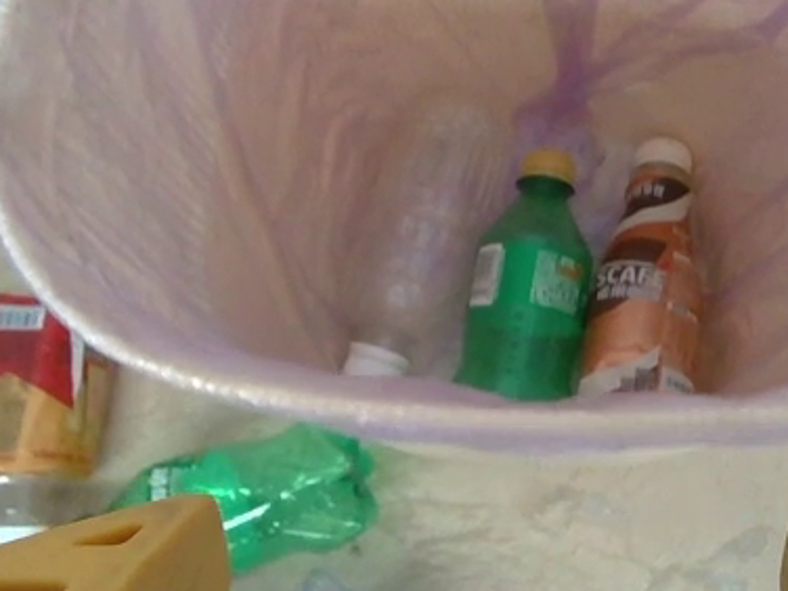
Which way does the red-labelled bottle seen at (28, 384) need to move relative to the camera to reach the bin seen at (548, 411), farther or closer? closer
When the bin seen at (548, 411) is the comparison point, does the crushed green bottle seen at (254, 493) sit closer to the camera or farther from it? farther
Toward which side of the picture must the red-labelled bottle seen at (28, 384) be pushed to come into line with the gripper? right
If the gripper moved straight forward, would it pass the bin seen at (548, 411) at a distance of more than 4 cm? No
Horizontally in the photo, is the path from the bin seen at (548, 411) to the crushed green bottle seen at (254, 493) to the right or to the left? left
